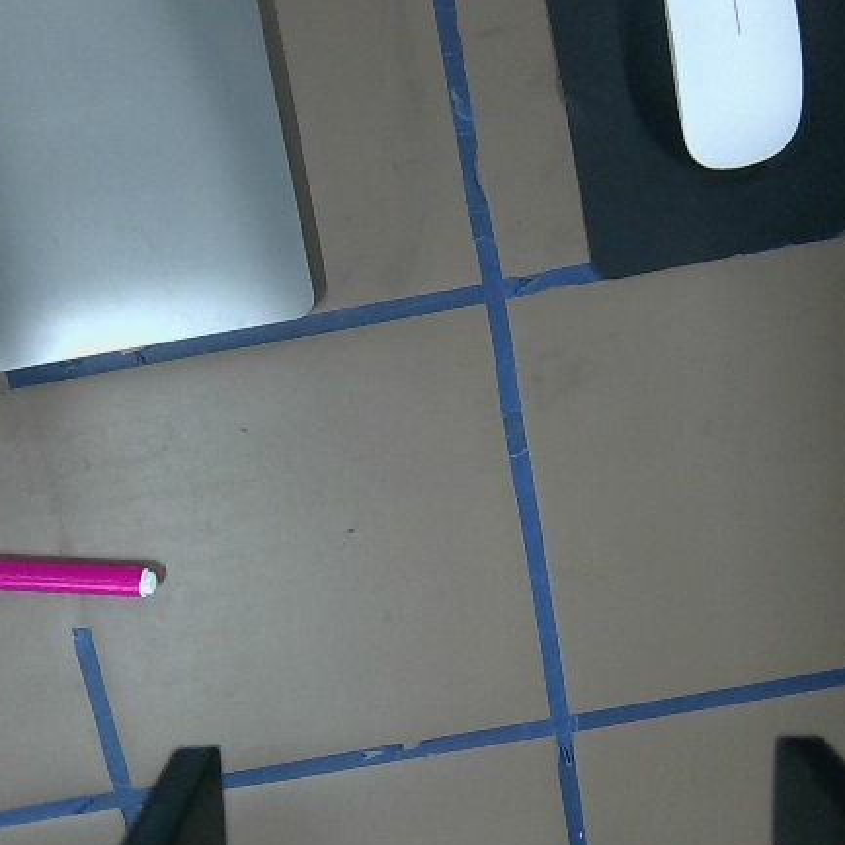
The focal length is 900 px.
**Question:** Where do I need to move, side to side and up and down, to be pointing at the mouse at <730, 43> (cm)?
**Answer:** Right 12.7 centimeters and up 21.4 centimeters.

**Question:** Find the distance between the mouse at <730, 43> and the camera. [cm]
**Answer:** 41.4 centimeters.

